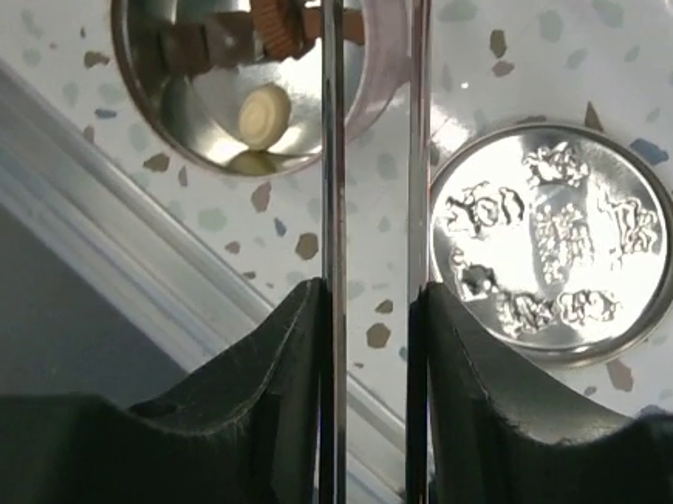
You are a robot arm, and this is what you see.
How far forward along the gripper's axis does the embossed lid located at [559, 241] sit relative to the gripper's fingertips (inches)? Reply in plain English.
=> The forward offset of the embossed lid located at [559, 241] from the gripper's fingertips along the gripper's axis is 4.6 in.
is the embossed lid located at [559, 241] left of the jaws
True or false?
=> False.
